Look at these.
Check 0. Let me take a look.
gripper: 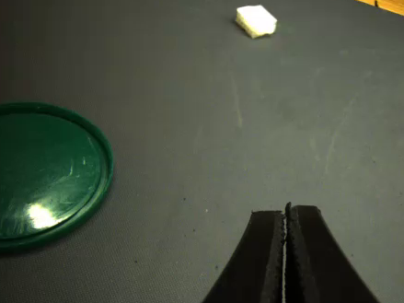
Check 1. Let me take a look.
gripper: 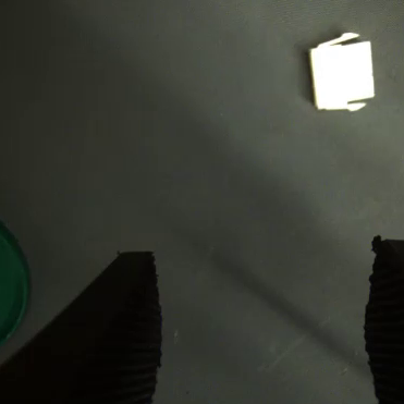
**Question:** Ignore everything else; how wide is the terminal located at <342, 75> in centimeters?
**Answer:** ~2.3 centimetres

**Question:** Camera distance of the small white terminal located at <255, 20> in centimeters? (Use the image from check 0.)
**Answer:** ~37.8 centimetres

